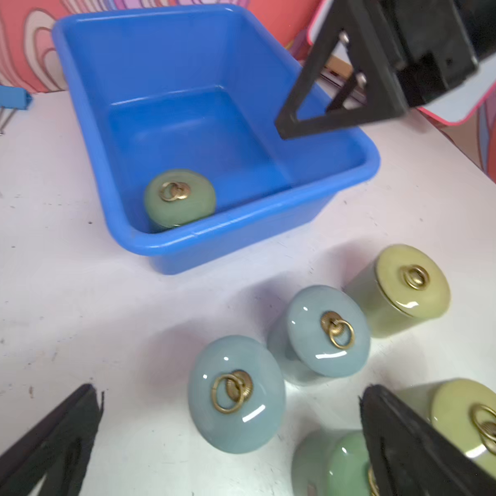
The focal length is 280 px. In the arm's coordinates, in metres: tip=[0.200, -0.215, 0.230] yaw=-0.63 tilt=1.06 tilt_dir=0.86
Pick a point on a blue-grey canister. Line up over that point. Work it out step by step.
Blue-grey canister: at (236, 394)
Going straight down, the gripper lands at: (206, 422)
Gap right in the image ≈ 0.022 m
Gap up in the image ≈ 0.016 m
Image right, in the arm's axes = (cos(yaw), sin(yaw)) = (cos(-0.63), sin(-0.63)) = (0.808, -0.589)
Image up, in the arm's axes = (-sin(yaw), cos(yaw)) = (0.589, 0.808)
Move = gap right * image right + gap up * image up = 0.022 * (0.808, -0.589) + 0.016 * (0.589, 0.808) = (0.027, 0.000) m
Target = tip + move = (0.200, -0.215) + (0.027, 0.000) = (0.227, -0.215) m
Length of the move = sqrt(0.027^2 + 0.000^2) = 0.027 m
Lined up before the move (within 0.02 m)? 0.027 >= 0.02, so no
